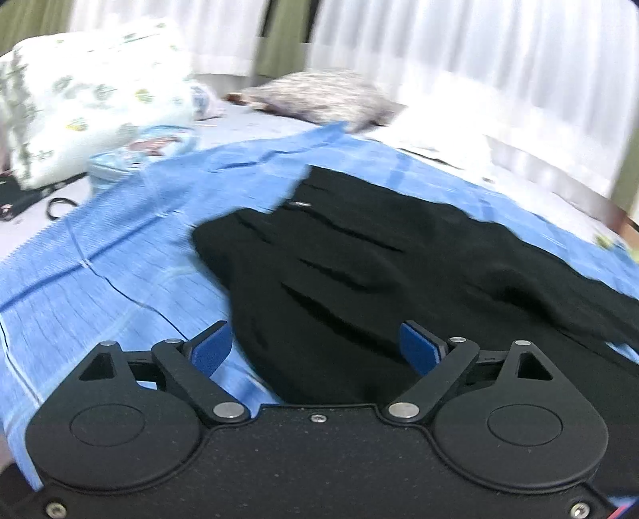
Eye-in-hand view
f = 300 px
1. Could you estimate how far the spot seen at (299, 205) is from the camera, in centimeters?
36.8
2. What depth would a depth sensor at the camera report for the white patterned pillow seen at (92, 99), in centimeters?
35.8
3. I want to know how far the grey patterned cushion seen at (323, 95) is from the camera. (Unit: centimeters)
101.8
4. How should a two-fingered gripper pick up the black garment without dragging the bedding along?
Pinch a raised fold of the black fabric only, then lift it slowly straight up.
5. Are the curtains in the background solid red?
No, they are sheer white with green ones beside them.
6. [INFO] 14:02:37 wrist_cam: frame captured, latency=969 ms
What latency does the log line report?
969 ms
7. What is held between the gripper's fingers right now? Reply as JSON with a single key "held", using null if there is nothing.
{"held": null}
